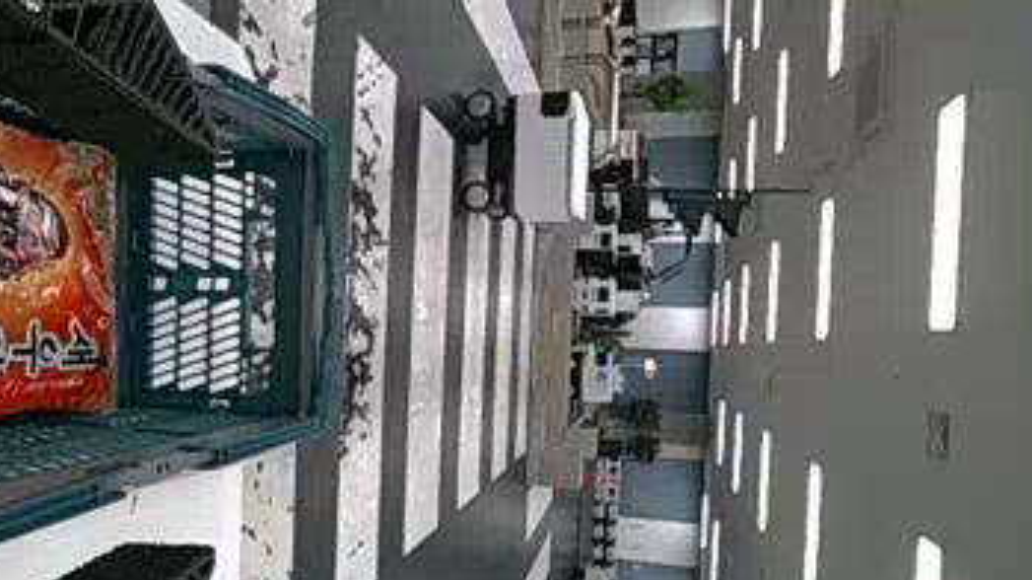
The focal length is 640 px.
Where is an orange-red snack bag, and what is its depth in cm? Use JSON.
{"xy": [28, 282], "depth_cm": 33.7}
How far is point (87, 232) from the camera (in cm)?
37.9
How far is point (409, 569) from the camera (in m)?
3.283
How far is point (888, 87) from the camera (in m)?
4.474
